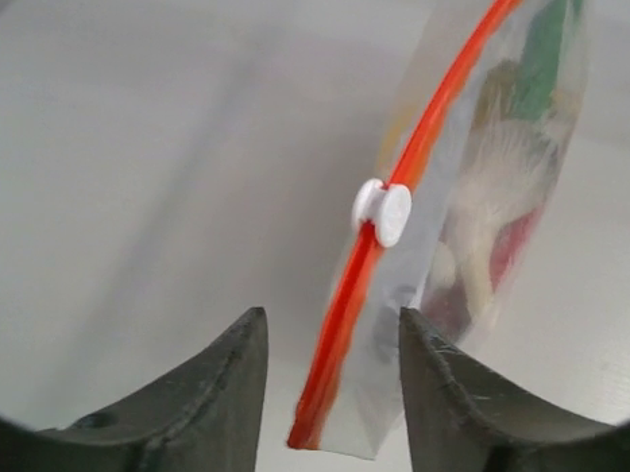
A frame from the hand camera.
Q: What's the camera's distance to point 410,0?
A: 49.1cm
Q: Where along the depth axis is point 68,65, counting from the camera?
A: 48.5cm
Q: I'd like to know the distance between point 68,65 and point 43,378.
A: 28.4cm
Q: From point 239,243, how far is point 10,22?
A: 33.9cm
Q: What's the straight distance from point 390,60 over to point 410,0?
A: 7.7cm
